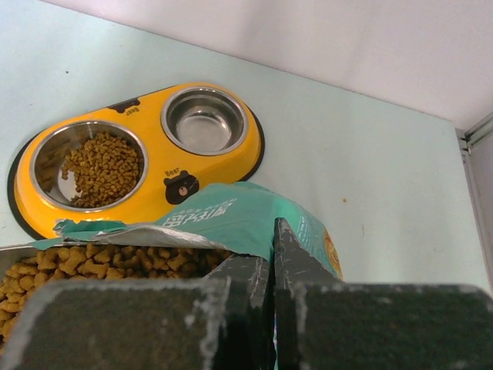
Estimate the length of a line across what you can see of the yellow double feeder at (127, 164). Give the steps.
Physical size ≈ 36.3 cm
Endpoints: (9, 202), (258, 122)
Apparent size = √((258 - 9)² + (202 - 122)²) = 262 px
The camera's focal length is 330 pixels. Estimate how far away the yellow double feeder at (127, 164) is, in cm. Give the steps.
Distance = focal length · physical size / apparent size = 330 · 36.3 / 262 = 45.7 cm
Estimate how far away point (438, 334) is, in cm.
3.2
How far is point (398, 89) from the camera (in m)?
0.692
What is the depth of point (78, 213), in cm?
40.0
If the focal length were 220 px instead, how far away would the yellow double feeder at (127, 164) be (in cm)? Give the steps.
Distance = focal length · physical size / apparent size = 220 · 36.3 / 262 = 30.5 cm
